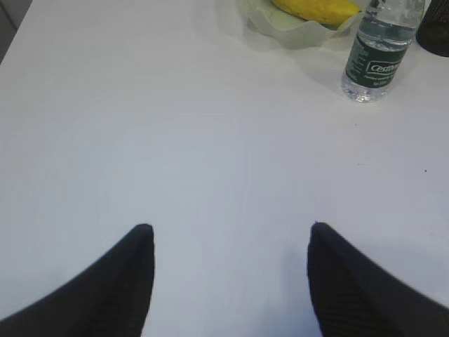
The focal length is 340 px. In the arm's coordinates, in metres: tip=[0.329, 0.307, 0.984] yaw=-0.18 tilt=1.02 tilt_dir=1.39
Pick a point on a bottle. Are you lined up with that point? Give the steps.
Bottle: pixel (379, 50)
Where the gripper would land if it went straight down: below the picture
Error right in the picture ≈ 0.168 m
Error up in the picture ≈ 0.287 m
Picture right, in the arm's axes = (cos(yaw), sin(yaw)) = (cos(-0.18), sin(-0.18)) = (0.984, -0.179)
Picture up, in the arm's axes = (-sin(yaw), cos(yaw)) = (0.179, 0.984)
Move = error right · picture right + error up · picture up = 0.168 · (0.984, -0.179) + 0.287 · (0.179, 0.984) = (0.217, 0.252) m
Target = tip + move = (0.329, 0.307) + (0.217, 0.252) = (0.546, 0.559) m
Distance to move = √(0.217² + 0.252²) = 0.333 m
Lined up (within 0.02 m)? 0.333 ≥ 0.02, so no
